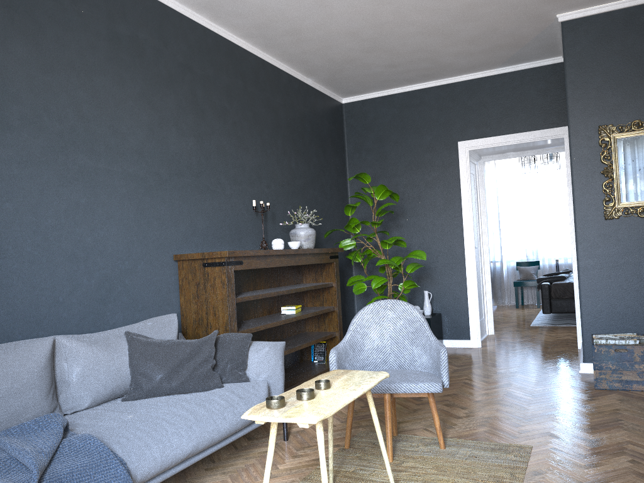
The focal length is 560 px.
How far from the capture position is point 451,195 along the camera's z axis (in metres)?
6.24

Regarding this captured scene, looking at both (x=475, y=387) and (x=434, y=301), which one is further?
(x=434, y=301)

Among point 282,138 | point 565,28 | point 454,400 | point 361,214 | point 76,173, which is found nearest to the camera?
point 76,173

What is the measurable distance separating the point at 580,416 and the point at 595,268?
5.13 feet

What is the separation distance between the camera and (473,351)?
592cm

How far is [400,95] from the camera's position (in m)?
6.49

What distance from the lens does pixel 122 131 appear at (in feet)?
11.5

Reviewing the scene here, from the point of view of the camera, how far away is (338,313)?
5273 millimetres

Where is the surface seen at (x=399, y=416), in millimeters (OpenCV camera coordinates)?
(515, 1107, 3727)

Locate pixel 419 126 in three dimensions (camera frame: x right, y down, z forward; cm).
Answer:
(112, -142, 639)

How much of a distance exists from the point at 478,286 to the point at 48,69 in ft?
16.8

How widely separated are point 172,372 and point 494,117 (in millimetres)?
4611

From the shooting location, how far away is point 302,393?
213 centimetres

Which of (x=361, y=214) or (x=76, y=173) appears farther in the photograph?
(x=361, y=214)

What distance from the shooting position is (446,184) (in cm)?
627

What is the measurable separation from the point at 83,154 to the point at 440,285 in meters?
4.22

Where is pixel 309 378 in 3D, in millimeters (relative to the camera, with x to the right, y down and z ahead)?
(-108, 1070, 4667)

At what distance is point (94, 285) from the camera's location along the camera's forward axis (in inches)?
128

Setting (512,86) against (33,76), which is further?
(512,86)

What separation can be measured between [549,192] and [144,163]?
8263 mm

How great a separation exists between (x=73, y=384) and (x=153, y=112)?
1.92 m

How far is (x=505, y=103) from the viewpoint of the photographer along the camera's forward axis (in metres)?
5.98

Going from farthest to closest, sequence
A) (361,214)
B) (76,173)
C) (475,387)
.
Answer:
1. (361,214)
2. (475,387)
3. (76,173)
